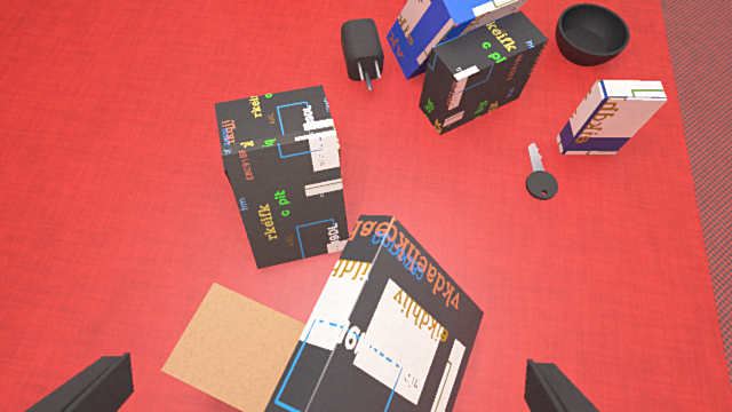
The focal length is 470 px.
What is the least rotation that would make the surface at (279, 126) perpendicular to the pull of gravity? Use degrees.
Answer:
about 0°
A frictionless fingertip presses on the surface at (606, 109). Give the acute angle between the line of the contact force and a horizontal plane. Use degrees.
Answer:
about 0°
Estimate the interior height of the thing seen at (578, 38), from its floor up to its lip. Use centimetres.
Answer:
about 2 cm
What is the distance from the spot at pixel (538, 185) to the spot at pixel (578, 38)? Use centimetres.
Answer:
about 15 cm
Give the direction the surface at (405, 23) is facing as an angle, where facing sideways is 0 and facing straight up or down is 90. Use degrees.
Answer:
about 0°
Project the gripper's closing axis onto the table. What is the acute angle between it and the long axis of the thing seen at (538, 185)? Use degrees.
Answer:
about 78°
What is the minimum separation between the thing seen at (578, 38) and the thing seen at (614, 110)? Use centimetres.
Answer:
about 6 cm
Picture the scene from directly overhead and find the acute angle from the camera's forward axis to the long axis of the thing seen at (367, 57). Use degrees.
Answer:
about 15°
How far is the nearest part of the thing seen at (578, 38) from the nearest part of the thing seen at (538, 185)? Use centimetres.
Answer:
about 9 cm
